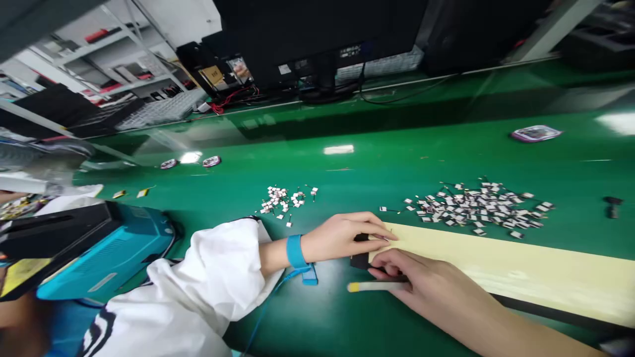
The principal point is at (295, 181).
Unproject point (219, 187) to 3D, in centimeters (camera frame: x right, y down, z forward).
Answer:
(-23.9, 2.4, 48.4)

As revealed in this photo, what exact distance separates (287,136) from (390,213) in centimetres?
62.5

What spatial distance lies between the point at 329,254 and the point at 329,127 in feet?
2.05

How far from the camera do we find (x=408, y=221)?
0.726 ft

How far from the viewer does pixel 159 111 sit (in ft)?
2.41

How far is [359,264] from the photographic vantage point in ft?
0.68

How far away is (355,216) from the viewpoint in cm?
20.6

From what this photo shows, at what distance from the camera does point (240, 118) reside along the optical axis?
68.8 cm

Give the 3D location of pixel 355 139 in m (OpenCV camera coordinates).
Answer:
(0.256, -0.237, 0.654)

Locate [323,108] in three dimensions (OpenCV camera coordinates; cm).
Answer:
(10.1, -34.9, 55.2)

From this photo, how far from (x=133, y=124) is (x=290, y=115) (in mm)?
769

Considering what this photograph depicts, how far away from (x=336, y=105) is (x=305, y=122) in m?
0.15

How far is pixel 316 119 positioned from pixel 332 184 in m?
0.46

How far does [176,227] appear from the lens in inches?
12.33

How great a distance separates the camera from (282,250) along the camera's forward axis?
198mm

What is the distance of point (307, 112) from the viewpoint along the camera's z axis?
1.914 ft

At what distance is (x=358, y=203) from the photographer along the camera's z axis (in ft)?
0.84
